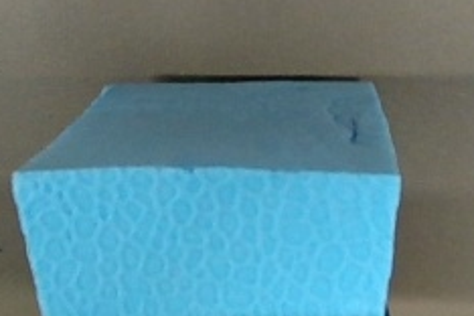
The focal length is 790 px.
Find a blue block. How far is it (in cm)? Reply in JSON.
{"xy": [207, 223], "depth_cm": 12.0}
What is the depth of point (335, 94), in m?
0.17
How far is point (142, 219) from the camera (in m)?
0.12
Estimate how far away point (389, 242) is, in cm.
12.1
